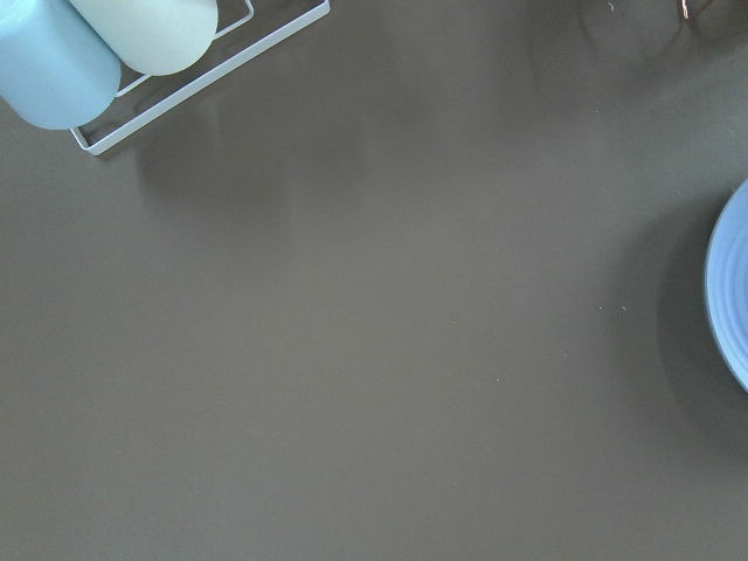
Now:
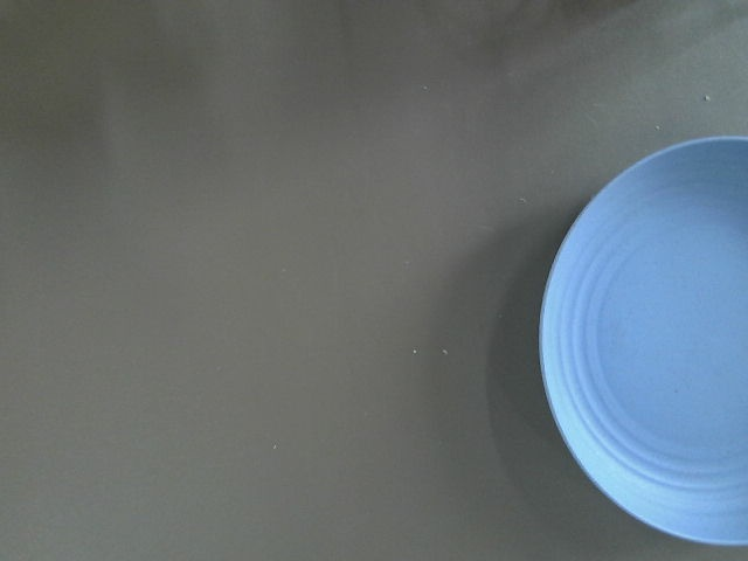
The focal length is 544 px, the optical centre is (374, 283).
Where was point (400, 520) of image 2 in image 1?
[595, 437]
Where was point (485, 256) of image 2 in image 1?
[651, 235]
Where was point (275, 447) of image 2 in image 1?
[497, 380]
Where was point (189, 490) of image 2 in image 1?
[436, 412]
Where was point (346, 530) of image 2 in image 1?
[554, 443]
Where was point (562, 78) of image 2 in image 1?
[703, 100]
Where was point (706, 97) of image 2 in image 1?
out of view
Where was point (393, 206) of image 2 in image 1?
[578, 199]
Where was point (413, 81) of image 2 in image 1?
[589, 107]
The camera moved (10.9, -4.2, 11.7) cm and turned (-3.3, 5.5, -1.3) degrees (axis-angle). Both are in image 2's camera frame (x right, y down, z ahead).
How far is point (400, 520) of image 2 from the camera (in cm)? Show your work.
In image 1: (595, 437)
Lens distortion: small
With the camera's turn undone = (595, 437) rotated by (3.3, -5.5, 1.3) degrees = (531, 403)
Parallax in x = 531 - 400 = 131 px
Pixels from centre = 531 - 374 = 157 px
Depth = (focal length · move right - pixels from centre · move ahead) / parallax = (544 · 10.9 - 157 · 11.7) / 131 = (5929.6 - 1836.9) / 131 = 4092.7 / 131 = 31.2 cm
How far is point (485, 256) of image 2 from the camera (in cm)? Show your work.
In image 1: (651, 235)
Lens distortion: small
With the camera's turn undone = (651, 235) rotated by (3.3, -5.5, 1.3) degrees = (591, 211)
Parallax in x = 591 - 485 = 106 px
Pixels from centre = 591 - 374 = 217 px
Depth = (focal length · move right - pixels from centre · move ahead) / parallax = (544 · 10.9 - 217 · 11.7) / 106 = (5929.6 - 2538.9) / 106 = 3390.7 / 106 = 32.0 cm
